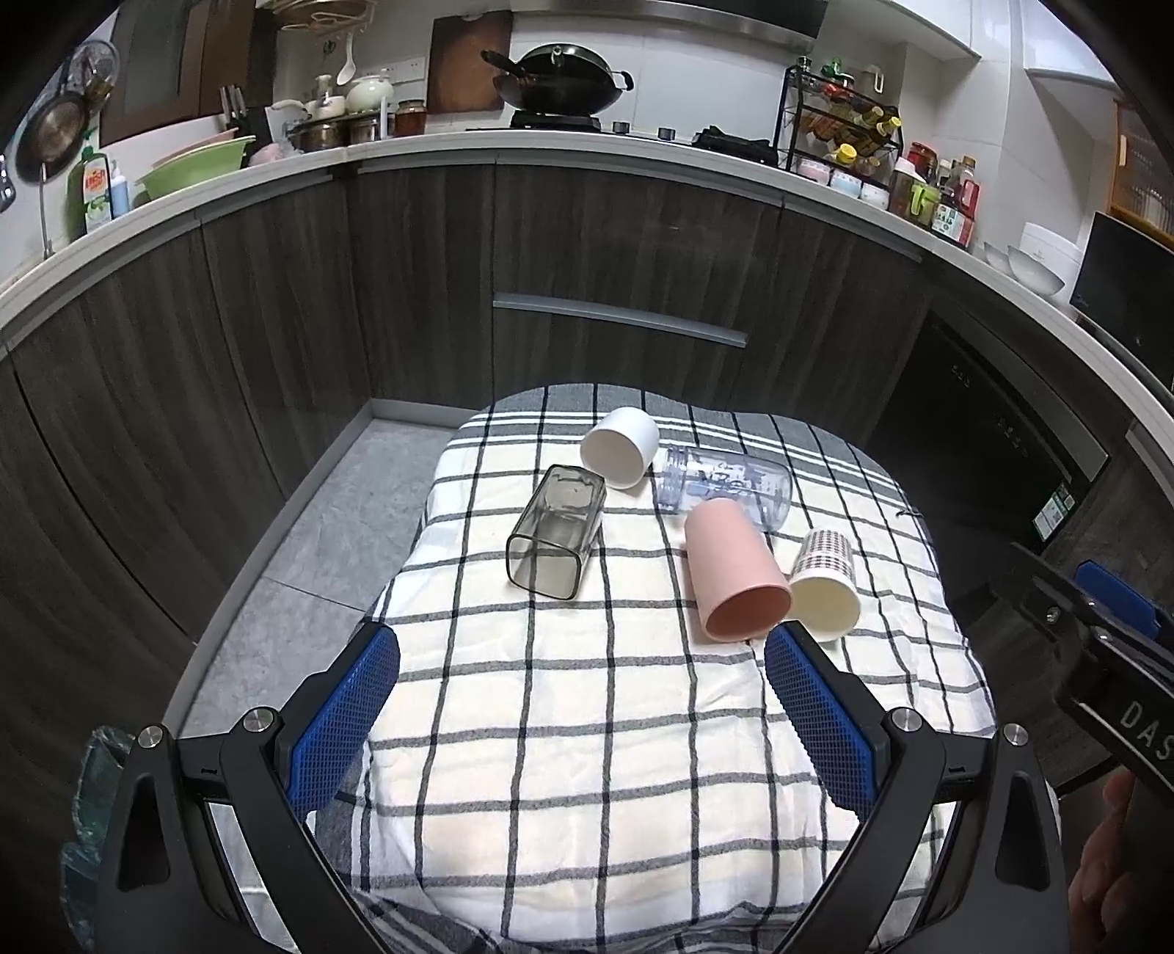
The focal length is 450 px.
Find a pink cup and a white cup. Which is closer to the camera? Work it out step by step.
Pink cup: pixel (734, 573), depth ≈ 31.1 cm
White cup: pixel (622, 446), depth ≈ 42.0 cm
Depths: 31.1 < 42.0
Closer: pink cup
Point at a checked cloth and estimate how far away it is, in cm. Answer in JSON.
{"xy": [573, 734], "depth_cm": 27.5}
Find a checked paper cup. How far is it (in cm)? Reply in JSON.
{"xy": [825, 579], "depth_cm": 30.8}
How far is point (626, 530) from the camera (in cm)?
41.5
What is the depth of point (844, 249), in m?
0.732
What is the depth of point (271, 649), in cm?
73.0
